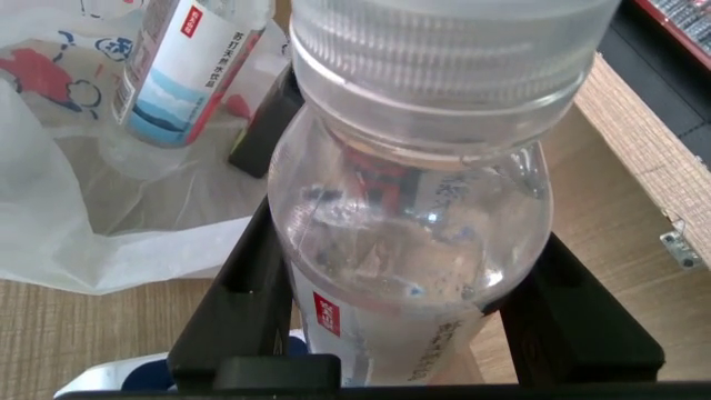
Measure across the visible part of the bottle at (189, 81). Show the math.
Real span: about 6.1 cm
Endpoints: (133, 47), (220, 100)
Span in pixels = sqrt((220 - 133)^2 + (100 - 47)^2) = 102 px
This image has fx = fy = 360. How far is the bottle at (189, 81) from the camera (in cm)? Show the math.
Depth = focal length * real span / span in pixels = 360 * 6.1 / 102 = 21.5 cm
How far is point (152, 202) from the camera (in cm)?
26.2
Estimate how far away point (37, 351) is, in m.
0.183
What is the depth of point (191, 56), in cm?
20.7
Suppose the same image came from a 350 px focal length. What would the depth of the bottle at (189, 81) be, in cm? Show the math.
Depth = focal length * real span / span in pixels = 350 * 6.1 / 102 = 20.9 cm
